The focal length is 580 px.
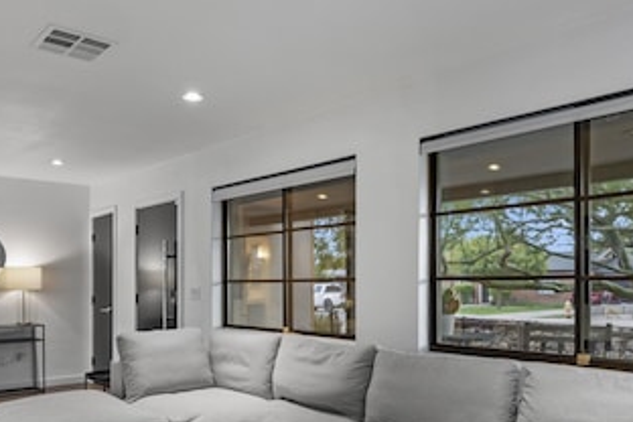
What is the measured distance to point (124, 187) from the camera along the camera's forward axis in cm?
652

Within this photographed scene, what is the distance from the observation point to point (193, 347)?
4167mm

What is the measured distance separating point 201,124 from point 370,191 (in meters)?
1.56

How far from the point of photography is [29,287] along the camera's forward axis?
6.30 metres

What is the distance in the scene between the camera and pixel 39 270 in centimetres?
636

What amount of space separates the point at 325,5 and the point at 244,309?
2.95m

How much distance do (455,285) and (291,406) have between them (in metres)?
1.25

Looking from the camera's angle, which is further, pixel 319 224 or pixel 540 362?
pixel 319 224

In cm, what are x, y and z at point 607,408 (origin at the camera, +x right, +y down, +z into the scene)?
(115, 79, 227)

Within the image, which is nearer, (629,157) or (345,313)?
(629,157)

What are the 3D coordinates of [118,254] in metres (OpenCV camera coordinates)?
(-2.27, 0.52, 6.47)

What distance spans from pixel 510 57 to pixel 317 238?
185cm

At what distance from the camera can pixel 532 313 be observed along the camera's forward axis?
316 cm

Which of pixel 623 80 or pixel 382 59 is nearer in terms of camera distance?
pixel 623 80

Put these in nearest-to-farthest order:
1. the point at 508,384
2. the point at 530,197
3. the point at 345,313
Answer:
the point at 508,384 → the point at 530,197 → the point at 345,313

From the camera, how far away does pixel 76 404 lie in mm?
3347

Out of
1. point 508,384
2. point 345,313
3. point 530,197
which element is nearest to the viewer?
point 508,384

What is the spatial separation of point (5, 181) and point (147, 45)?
173 inches

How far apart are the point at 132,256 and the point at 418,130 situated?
12.6ft

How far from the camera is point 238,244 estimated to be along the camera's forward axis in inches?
203

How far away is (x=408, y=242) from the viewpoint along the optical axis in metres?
3.58

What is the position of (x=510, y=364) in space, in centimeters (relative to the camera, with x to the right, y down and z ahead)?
(92, 74, 273)

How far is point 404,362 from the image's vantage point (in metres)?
3.04
